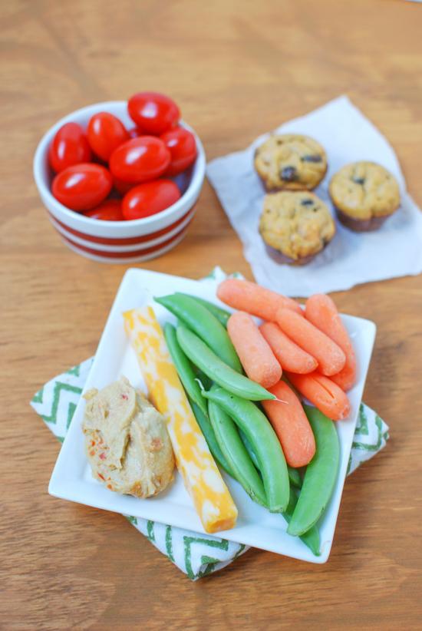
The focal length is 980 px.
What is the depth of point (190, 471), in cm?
42.7
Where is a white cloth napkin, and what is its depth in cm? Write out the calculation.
Position in the image: (163, 534)
Edge pixels: (34, 408), (350, 473)
Span in pixels = √((350 − 34)² + (473 − 408)²) = 323 px
Physical span ≈ 15.1 cm
Distance = focal length × physical span ÷ span in pixels = 980 × 15.1 ÷ 323 = 45.8 cm
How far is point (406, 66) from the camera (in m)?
0.641
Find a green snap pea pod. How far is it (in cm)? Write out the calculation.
Position in the image: (318, 474)
Edge pixels: (305, 531), (327, 417)
Span in pixels = √((327 − 305)² + (531 − 417)²) = 116 px
Physical span ≈ 5.0 cm
Distance = focal length × physical span ÷ span in pixels = 980 × 5.0 ÷ 116 = 42.2 cm
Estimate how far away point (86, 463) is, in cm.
43.8
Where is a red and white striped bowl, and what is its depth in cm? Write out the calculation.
Position in the image: (118, 231)
Edge pixels: (34, 165), (182, 236)
Span in pixels = √((182 − 34)² + (236 − 165)²) = 164 px
Physical span ≈ 8.6 cm
Distance = focal length × physical span ÷ span in pixels = 980 × 8.6 ÷ 164 = 51.4 cm
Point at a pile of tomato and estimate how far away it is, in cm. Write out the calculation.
Position in the image: (122, 161)
Edge pixels: (51, 190), (189, 132)
Span in pixels = √((189 − 51)² + (190 − 132)²) = 150 px
Physical span ≈ 7.8 cm
Distance = focal length × physical span ÷ span in pixels = 980 × 7.8 ÷ 150 = 51.0 cm
